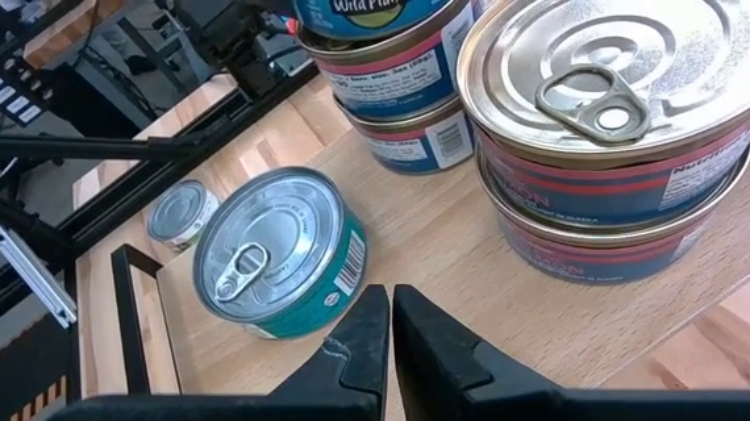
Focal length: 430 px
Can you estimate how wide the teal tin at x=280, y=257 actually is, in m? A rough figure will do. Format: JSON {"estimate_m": 0.08}
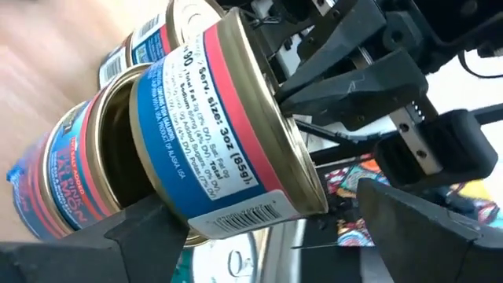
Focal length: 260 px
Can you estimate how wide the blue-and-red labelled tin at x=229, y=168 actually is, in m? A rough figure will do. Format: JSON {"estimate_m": 0.05}
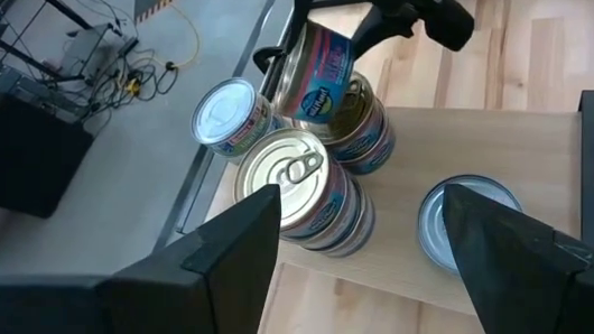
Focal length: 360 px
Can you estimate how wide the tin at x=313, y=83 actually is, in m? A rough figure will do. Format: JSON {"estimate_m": 0.05}
